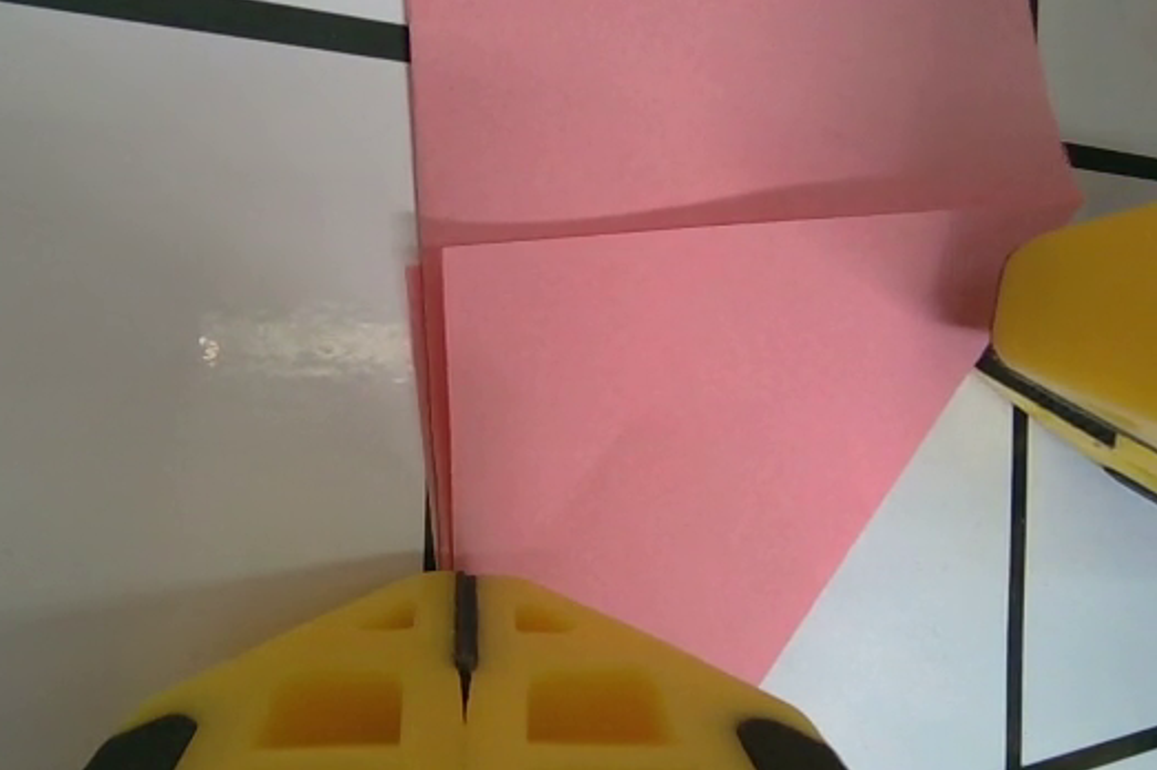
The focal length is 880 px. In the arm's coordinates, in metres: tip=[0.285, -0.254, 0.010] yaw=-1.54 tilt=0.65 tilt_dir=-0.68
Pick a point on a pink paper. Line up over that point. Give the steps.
Pink paper: pixel (686, 408)
Going straight down, the gripper lands at: (455, 612)
Error right in the image: about 0.030 m
Error up in the image: about 0.021 m
Image right, in the arm's axes = (cos(yaw), sin(yaw)) = (cos(-1.54), sin(-1.54)) = (0.031, -1.000)
Image up, in the arm's axes = (-sin(yaw), cos(yaw)) = (1.000, 0.031)
Move = error right * image right + error up * image up = 0.030 * (0.031, -1.000) + 0.021 * (1.000, 0.031) = (0.022, -0.029) m
New position = tip + move = (0.285, -0.254) + (0.022, -0.029) = (0.307, -0.283) m
Distance to move = sqrt(0.022^2 + (-0.029)^2) = 0.036 m
Already lined up (within 0.02 m)? 0.036 >= 0.02, so no
